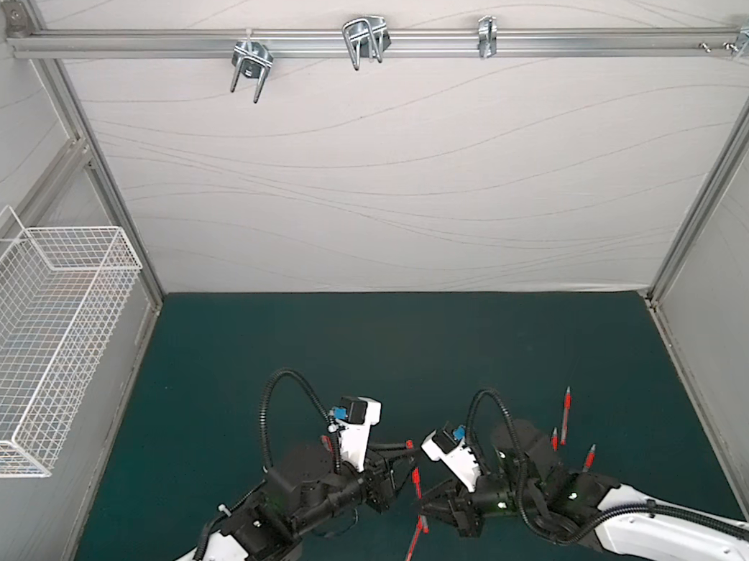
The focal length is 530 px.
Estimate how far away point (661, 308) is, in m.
1.28
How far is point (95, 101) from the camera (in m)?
0.91
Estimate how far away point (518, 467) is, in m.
0.64
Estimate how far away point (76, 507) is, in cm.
95.1
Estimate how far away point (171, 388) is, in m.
1.06
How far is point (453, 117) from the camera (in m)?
0.94
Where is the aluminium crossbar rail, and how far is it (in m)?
(21, 42), 0.787 m
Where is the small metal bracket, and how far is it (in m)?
(488, 46), 0.797 m
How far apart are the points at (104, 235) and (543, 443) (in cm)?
68.6
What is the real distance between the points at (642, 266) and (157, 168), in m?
1.06
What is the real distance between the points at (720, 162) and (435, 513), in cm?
85.6
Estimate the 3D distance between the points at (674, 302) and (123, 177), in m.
1.23
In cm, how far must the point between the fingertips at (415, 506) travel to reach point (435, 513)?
3.4
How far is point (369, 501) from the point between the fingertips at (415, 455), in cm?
10.4
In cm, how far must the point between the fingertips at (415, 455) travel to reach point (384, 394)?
11.2
